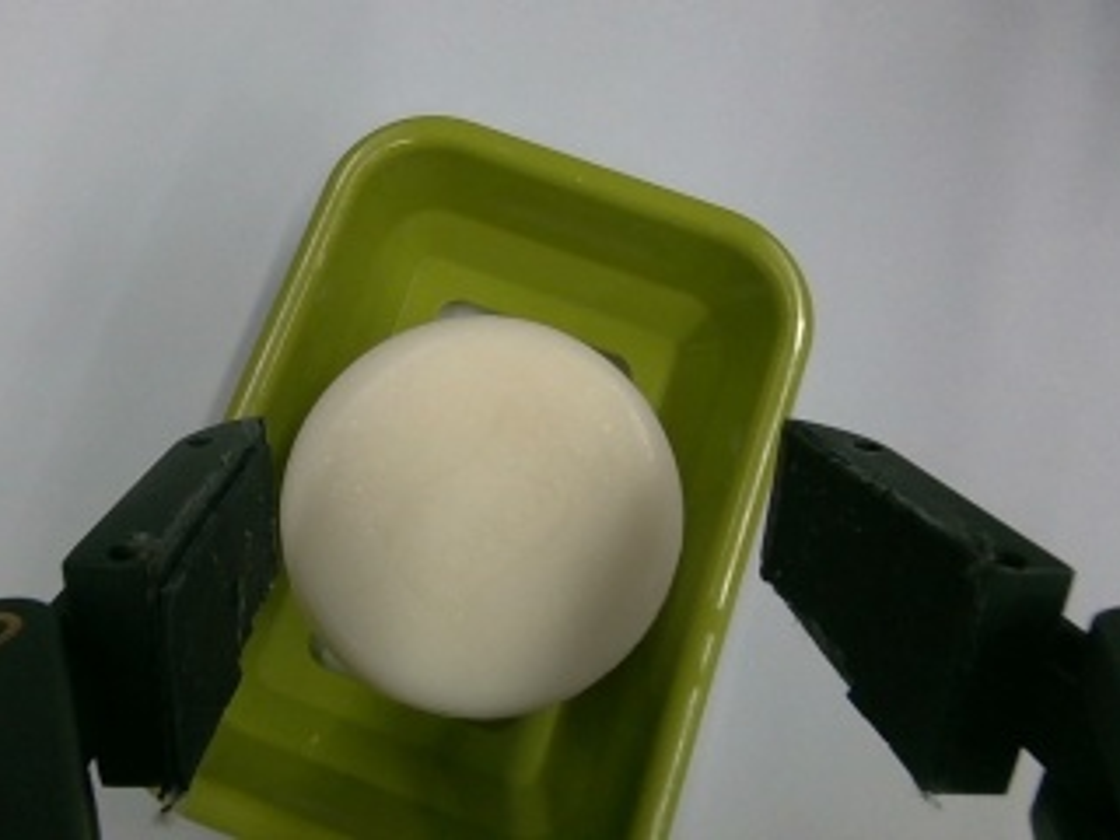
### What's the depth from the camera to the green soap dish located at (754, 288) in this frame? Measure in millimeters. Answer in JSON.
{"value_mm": 142}

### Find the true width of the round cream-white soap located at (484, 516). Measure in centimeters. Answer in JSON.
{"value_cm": 6.4}

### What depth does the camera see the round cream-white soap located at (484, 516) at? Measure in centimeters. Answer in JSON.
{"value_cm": 11.8}

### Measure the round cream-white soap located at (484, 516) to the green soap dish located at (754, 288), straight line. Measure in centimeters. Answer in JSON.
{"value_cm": 6.9}

